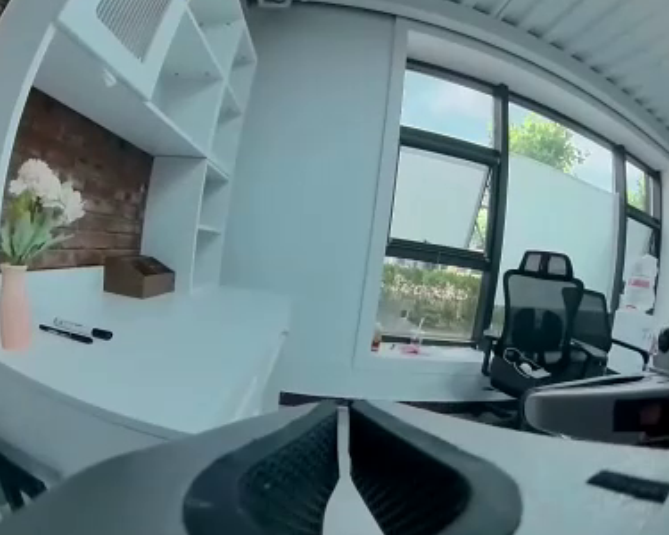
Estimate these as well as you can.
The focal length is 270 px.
Out of the surface at (136, 325) and the surface at (373, 116), the one further from the camera is the surface at (373, 116).
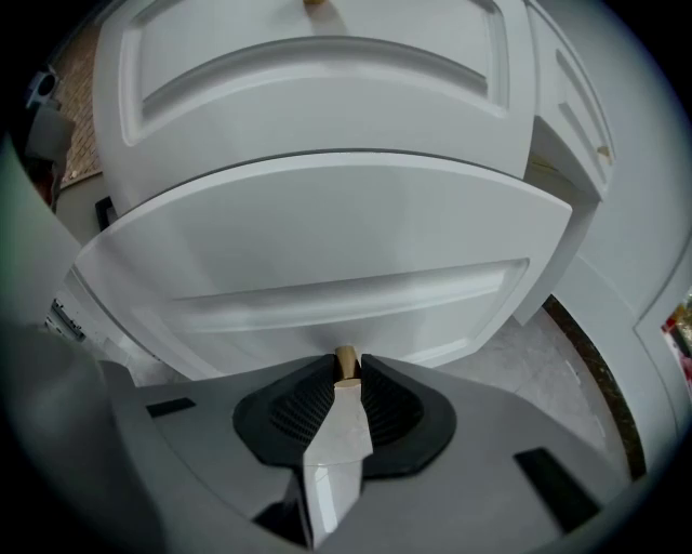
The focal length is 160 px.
Out of the surface at (394, 303) and the surface at (249, 202), the one further from the camera is the surface at (394, 303).
